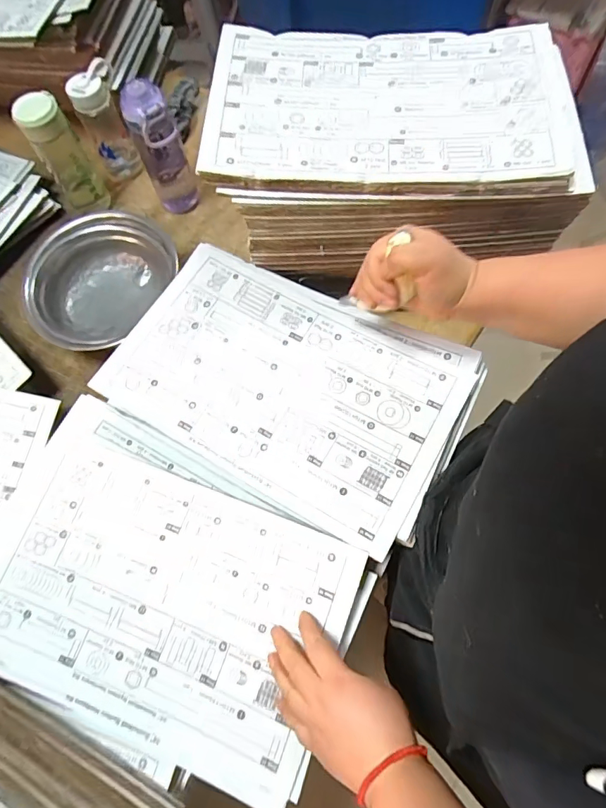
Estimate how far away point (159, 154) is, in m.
0.723
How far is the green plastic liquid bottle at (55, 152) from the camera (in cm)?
76.6
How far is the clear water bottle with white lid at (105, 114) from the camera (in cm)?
82.2
